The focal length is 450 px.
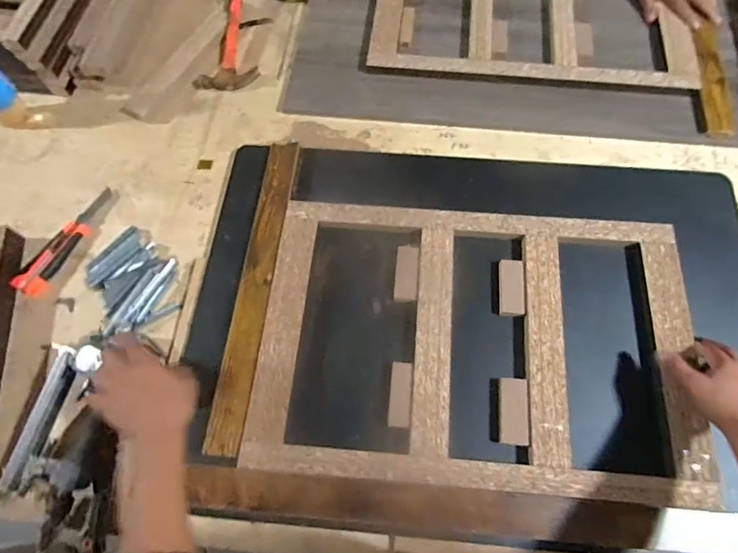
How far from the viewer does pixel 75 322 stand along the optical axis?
0.678 metres

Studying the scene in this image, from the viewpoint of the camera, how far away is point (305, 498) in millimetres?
540

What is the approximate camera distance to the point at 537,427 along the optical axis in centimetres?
55.4

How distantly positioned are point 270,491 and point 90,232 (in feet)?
1.615

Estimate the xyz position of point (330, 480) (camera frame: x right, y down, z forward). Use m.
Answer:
(-0.044, 0.243, 0.541)

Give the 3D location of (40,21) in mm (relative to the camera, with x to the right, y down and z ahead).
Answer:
(-555, -432, 789)

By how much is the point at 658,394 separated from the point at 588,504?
6.66 inches

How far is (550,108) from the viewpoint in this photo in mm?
795

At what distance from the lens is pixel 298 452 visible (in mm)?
556

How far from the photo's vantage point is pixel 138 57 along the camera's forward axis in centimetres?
86.7

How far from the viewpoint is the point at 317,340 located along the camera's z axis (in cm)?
61.2

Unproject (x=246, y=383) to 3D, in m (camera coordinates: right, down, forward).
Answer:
(-0.156, 0.138, 0.590)

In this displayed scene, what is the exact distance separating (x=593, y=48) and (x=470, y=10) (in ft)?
0.781

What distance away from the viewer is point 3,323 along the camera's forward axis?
65.9cm

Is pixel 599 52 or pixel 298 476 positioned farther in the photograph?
pixel 599 52

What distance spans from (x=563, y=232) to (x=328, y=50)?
1.785 feet

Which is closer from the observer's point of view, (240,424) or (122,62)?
(240,424)

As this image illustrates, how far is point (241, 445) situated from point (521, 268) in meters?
0.438

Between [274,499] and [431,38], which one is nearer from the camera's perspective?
[274,499]

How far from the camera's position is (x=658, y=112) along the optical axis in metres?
0.758

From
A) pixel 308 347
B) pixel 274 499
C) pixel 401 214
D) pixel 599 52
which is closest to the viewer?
pixel 274 499

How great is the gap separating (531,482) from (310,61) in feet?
2.558

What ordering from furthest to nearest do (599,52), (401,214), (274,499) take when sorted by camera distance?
(599,52) > (401,214) > (274,499)
